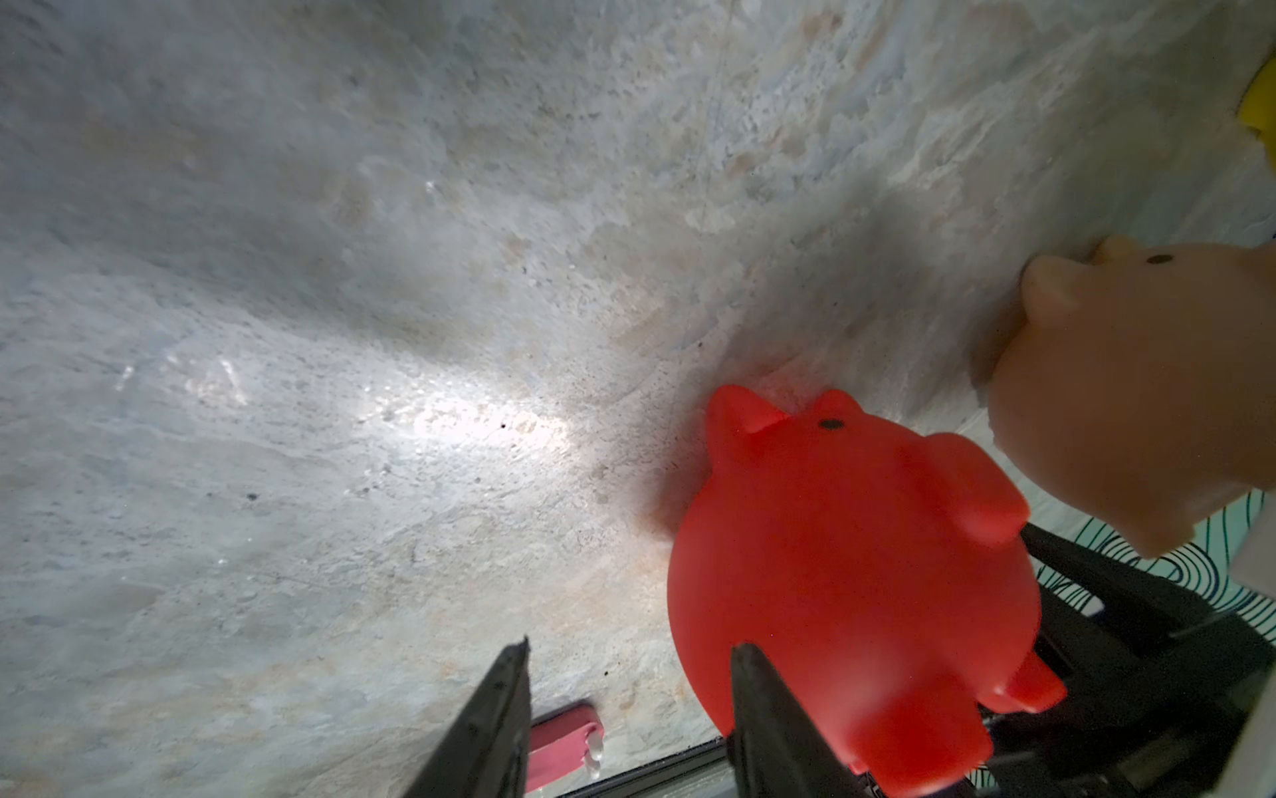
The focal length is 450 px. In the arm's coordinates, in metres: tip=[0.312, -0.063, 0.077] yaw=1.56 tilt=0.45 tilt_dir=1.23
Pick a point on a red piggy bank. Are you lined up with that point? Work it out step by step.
Red piggy bank: at (852, 555)
Spot straight below the gripper: (542, 458)
Offset right in the picture ≈ 0.062 m
Offset up in the picture ≈ 0.002 m
Picture right, in the arm's axes = (cos(yaw), sin(yaw)) = (cos(1.56), sin(1.56)) = (0.011, 1.000)
Picture up, in the arm's axes = (-sin(yaw), cos(yaw)) = (-1.000, 0.011)
Move = offset right × picture right + offset up × picture up = 0.062 × (0.011, 1.000) + 0.002 × (-1.000, 0.011) = (-0.001, 0.062) m
Target = tip + move = (0.312, -0.063) + (-0.001, 0.062) = (0.311, -0.001) m
Length of the move = √((-0.001)² + 0.062²) = 0.062 m
Lined up (within 0.02 m)? 0.062 ≥ 0.02, so no
